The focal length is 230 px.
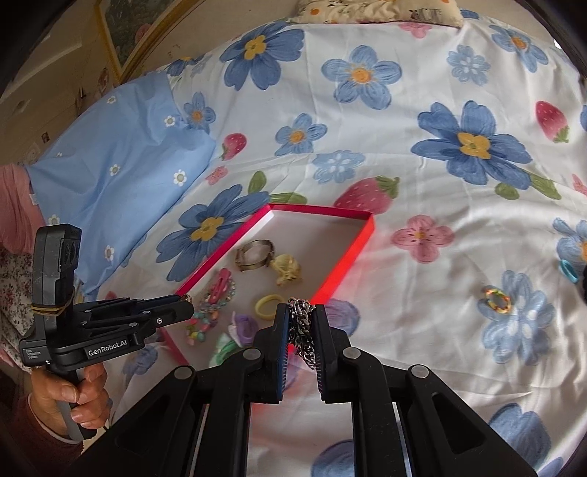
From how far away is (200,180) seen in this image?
63.2 centimetres

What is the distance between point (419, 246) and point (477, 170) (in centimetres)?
23.8

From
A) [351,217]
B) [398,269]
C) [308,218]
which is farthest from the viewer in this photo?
[308,218]

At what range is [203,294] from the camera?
32.2 centimetres

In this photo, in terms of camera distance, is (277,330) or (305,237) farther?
(305,237)

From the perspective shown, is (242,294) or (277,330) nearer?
(277,330)

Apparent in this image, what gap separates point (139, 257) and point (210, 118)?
502 millimetres

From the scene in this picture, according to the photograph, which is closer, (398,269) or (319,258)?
(398,269)

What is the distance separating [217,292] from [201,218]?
26.1cm

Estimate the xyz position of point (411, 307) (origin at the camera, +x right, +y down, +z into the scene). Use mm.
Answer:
(112, 57, 198)

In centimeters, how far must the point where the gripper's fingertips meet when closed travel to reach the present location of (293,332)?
1.7

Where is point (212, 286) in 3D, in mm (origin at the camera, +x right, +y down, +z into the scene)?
(-130, 56, 323)

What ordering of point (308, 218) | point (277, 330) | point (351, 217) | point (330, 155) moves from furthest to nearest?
point (330, 155)
point (308, 218)
point (351, 217)
point (277, 330)

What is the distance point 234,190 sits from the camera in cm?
53.0

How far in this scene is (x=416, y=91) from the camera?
0.36 meters

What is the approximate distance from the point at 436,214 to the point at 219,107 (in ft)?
2.23

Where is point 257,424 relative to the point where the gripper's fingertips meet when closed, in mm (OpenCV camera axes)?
(-36, 115, 21)

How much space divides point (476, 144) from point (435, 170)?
15.4 cm

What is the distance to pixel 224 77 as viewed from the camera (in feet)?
1.65

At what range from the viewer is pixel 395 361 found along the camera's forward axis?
164 mm

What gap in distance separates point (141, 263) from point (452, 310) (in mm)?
594

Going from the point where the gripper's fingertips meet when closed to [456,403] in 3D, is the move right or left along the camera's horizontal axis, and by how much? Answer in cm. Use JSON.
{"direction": "right", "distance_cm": 4.7}

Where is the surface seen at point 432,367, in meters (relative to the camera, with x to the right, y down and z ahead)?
(0.114, 0.099, 0.146)

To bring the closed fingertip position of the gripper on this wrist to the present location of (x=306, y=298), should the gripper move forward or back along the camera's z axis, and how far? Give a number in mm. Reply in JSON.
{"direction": "forward", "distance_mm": 122}

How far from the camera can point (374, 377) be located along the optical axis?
0.06m

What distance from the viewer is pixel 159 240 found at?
1.637ft

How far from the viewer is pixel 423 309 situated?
19.1 centimetres
